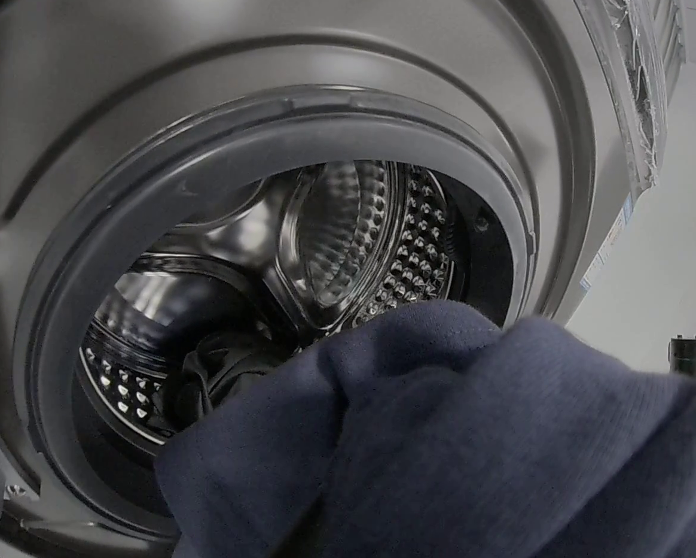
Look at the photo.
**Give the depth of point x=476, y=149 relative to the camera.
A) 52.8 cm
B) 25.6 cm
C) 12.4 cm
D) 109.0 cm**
C

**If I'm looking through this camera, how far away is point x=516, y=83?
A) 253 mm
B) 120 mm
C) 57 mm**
B

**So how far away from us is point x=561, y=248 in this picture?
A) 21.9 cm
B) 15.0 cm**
A

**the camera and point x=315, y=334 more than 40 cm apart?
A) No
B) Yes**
B

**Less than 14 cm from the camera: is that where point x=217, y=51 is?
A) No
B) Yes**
B

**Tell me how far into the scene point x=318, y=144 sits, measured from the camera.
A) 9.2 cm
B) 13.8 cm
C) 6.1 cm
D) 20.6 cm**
A

